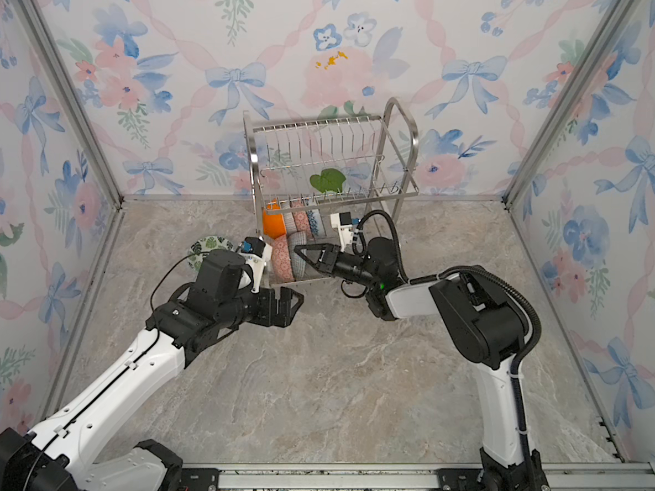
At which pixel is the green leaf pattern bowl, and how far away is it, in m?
(198, 248), 1.060 m
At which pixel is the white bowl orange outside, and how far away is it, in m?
(274, 227), 1.009 m
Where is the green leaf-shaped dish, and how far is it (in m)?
(329, 179), 0.882 m
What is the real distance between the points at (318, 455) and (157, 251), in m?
0.644
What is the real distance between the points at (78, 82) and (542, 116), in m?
1.153
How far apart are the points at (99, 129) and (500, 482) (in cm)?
115.8
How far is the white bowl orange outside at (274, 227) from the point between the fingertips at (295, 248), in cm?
10.2
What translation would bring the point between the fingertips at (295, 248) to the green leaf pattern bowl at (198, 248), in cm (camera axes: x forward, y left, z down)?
12.6, 24.9, 0.2
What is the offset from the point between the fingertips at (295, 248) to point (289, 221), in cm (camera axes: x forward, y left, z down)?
7.0, 1.4, -6.3
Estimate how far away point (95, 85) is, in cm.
99.3
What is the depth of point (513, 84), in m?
0.997
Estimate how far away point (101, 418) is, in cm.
44.4
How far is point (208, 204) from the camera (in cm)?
122.2
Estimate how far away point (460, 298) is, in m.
0.606
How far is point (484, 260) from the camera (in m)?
1.096
